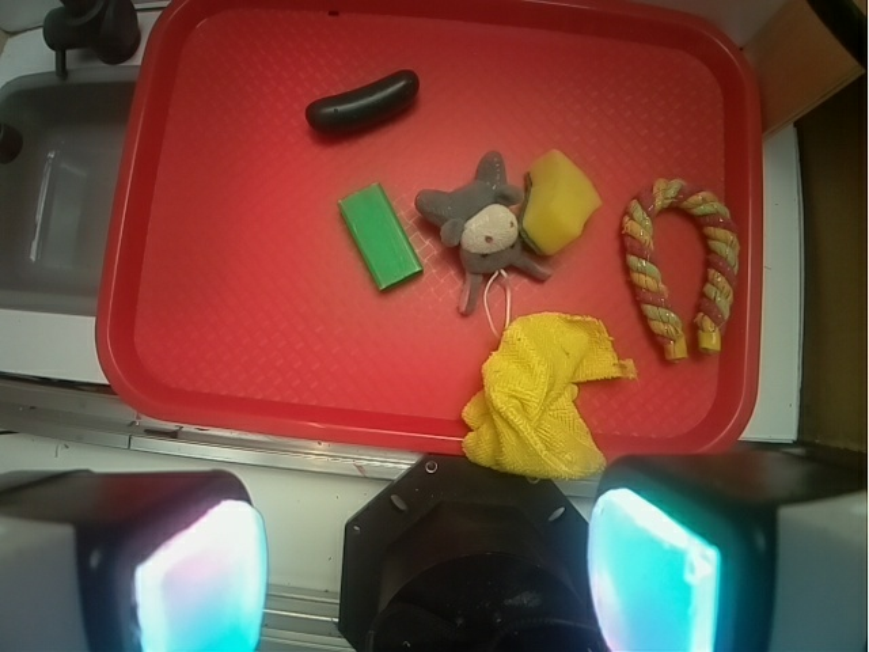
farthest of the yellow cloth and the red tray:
the red tray
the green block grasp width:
1 in
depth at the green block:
11 in
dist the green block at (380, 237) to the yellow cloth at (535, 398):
5 in
